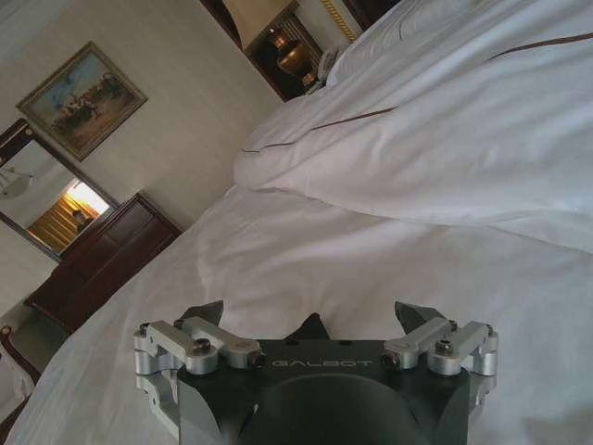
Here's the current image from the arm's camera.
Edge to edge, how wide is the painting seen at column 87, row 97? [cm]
80.4 cm
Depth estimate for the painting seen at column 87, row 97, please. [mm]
3073 mm
